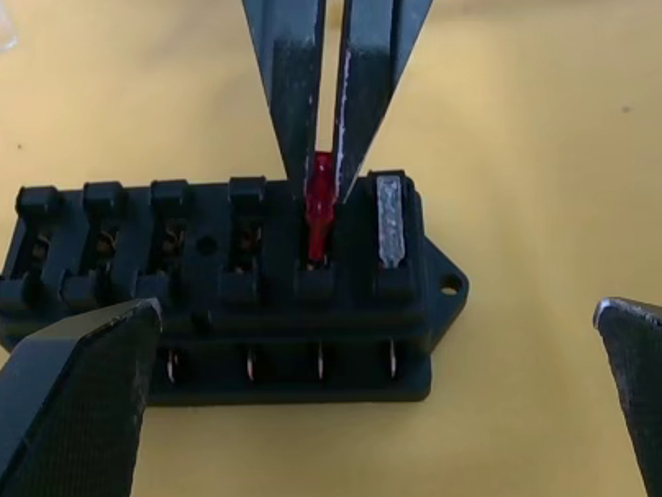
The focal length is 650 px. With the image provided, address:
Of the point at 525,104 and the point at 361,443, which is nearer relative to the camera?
the point at 361,443

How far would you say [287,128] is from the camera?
0.11m

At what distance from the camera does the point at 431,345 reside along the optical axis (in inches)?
5.56

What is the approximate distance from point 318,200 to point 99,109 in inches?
4.04

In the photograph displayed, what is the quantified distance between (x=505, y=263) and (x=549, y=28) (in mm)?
85

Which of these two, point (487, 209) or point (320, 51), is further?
point (487, 209)

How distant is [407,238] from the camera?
5.07 inches

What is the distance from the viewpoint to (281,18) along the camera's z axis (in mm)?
110

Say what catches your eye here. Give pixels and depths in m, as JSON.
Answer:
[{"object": "black fuse box", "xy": [212, 287], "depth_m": 0.128}, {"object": "red fuse", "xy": [320, 199], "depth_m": 0.120}, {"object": "grey fuse", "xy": [392, 218], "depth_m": 0.130}]

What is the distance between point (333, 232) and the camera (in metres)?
0.13

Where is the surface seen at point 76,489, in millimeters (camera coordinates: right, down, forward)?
(-28, 26, 69)

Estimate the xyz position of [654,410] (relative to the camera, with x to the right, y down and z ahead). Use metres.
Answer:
(0.043, 0.022, 0.085)

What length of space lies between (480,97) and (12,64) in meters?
0.14

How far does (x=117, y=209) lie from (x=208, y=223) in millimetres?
21

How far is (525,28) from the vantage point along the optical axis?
0.646ft

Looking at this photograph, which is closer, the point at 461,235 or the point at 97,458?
the point at 97,458

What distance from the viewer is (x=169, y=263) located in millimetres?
135

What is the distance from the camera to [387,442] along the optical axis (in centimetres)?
13.4
